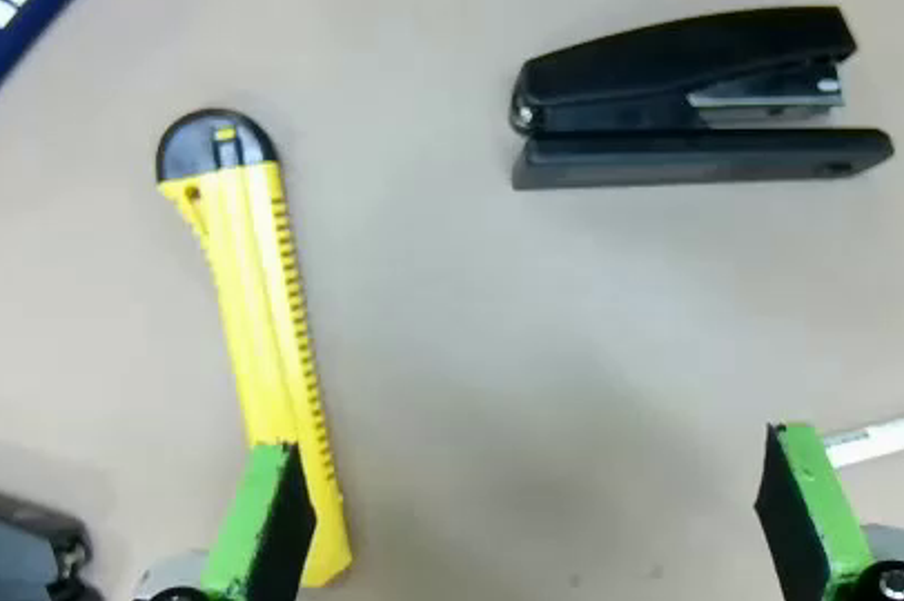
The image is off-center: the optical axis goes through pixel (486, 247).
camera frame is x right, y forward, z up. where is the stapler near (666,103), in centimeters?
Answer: [5.5, 23.7, 4.4]
